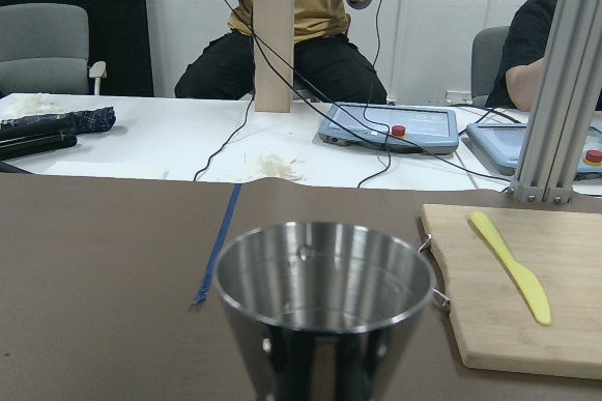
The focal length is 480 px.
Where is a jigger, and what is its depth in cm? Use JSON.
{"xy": [326, 342], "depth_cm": 17.6}
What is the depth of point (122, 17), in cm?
227.3
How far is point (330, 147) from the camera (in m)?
1.04
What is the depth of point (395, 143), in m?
1.00
